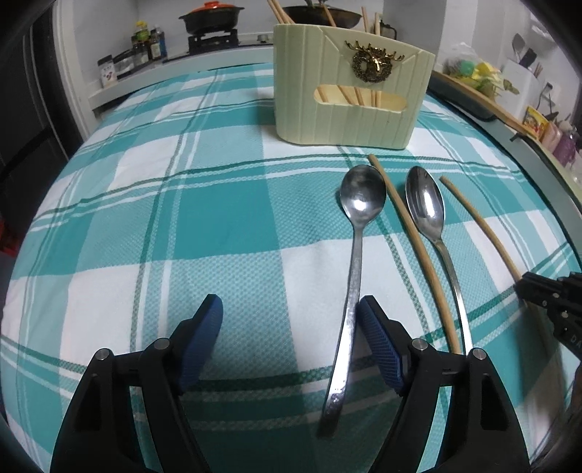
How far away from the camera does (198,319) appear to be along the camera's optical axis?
3.34 inches

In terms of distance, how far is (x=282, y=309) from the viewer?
11.6cm

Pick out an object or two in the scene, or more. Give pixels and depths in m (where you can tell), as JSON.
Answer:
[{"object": "red-lidded pot", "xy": [213, 14]}, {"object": "cream utensil holder", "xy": [349, 95], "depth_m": 0.166}]

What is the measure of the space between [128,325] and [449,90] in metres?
0.720

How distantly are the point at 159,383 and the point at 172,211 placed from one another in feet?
0.445

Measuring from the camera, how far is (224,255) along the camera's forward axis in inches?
5.31

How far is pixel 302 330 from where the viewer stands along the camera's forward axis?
0.110 metres

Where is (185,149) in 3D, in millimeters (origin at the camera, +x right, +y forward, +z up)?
(-112, 208, 98)

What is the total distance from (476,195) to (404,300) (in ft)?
0.588

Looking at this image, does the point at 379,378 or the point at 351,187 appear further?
the point at 351,187

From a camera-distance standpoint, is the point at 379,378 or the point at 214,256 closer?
the point at 379,378

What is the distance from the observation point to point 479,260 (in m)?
0.136

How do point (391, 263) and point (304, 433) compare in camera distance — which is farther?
point (391, 263)

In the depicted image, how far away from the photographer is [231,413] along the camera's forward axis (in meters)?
0.083

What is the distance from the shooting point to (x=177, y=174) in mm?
184

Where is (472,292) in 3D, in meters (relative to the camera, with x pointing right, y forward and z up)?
(0.133, 0.120, -0.038)

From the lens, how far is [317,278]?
5.02 inches

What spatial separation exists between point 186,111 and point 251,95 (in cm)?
10.8
